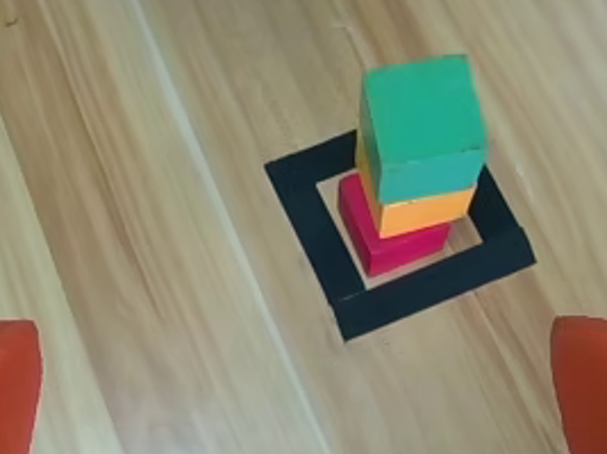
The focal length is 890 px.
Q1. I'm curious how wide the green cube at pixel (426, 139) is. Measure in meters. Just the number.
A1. 0.045

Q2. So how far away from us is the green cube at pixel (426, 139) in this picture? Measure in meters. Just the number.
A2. 0.333

